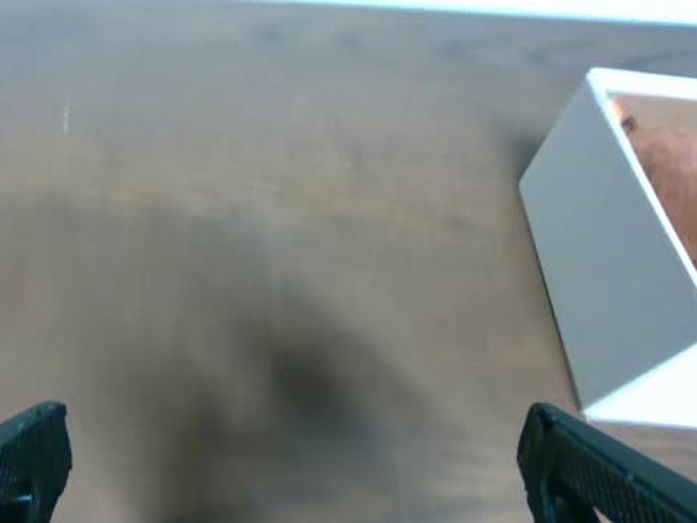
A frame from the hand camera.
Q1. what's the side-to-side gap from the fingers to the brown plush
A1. 22.7 cm right

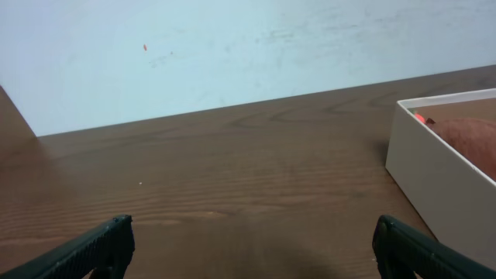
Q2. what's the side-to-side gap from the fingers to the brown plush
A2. 21.8 cm right

